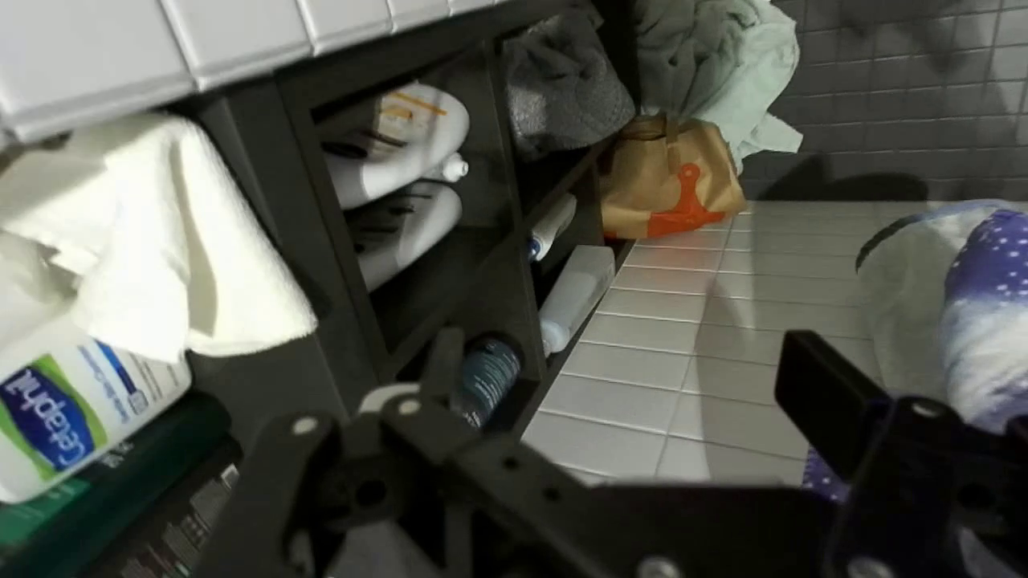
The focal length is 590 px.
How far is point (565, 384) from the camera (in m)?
0.748
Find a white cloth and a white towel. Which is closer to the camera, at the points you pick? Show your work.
White cloth: at (719, 46), depth ≈ 97.7 cm
White towel: at (126, 199), depth ≈ 29.2 cm
Compare the depths: 29.2 < 97.7
Answer: white towel
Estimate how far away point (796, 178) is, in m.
1.102
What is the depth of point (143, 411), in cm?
42.3
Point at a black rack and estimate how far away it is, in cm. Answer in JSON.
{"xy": [472, 287], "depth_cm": 55.8}
